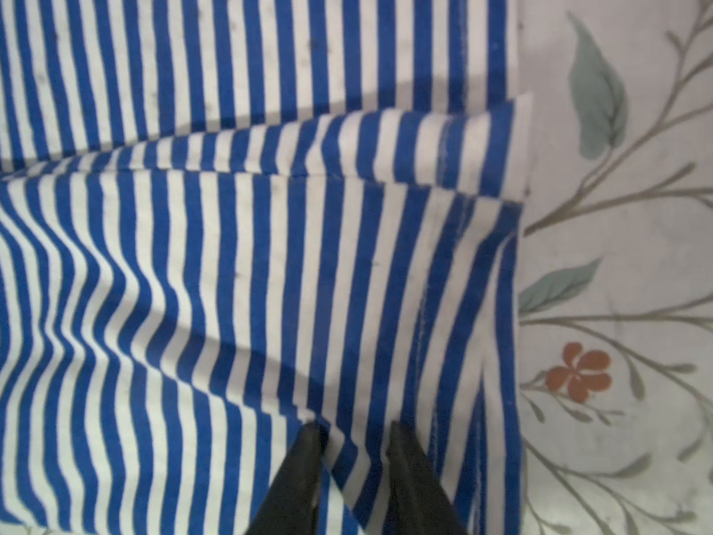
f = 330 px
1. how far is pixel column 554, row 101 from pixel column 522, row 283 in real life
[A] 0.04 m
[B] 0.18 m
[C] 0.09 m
A
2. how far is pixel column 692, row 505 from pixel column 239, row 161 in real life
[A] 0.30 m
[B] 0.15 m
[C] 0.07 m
B
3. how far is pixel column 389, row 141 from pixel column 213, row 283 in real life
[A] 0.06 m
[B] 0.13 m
A
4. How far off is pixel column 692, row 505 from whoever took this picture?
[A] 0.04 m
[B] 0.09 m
B
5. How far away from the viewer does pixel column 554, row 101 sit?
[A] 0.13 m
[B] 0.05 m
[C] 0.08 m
C
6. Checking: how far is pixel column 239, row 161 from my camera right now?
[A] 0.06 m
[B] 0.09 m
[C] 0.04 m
B
